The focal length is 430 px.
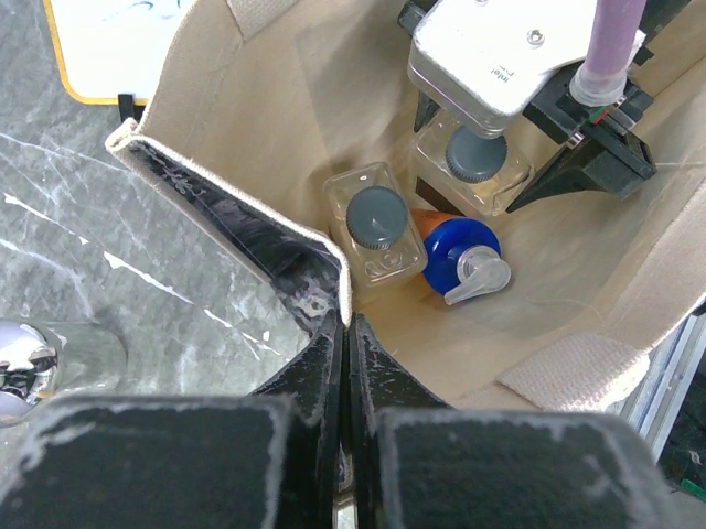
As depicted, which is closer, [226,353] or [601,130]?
[601,130]

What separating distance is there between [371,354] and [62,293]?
0.411m

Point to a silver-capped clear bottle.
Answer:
(33, 364)

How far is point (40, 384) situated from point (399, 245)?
0.259 m

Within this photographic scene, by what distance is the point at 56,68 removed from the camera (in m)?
0.442

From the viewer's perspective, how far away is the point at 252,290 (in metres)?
0.414

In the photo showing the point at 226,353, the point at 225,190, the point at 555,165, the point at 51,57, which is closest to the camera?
the point at 225,190

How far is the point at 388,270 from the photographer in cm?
25.9

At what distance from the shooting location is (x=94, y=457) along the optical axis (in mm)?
32

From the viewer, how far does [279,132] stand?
0.242 m

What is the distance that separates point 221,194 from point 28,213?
37.8cm

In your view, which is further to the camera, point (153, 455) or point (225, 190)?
point (225, 190)

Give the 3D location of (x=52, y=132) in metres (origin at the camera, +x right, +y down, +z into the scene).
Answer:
(-0.302, -0.136, 0.431)

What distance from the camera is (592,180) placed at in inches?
7.48

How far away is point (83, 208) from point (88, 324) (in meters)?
0.118

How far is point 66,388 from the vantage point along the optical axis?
1.023 feet

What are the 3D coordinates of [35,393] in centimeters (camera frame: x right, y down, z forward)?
(-21.4, 8.6, 28.9)

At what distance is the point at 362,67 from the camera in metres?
0.253
